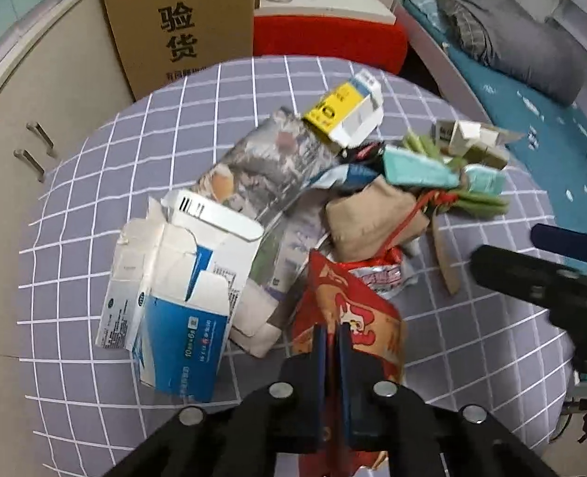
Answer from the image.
Depth-wise, the spot at x=290, y=317 or the spot at x=206, y=147: which comes first? Reply in plain English.

Closer: the spot at x=290, y=317

Looking at this photo, what's the depth of the spot at x=530, y=207? Reply in plain English.

I'd estimate 245 mm.

how far is the spot at x=418, y=175 from the spot at x=290, y=317 in real life
Reply in plain English.

139 mm

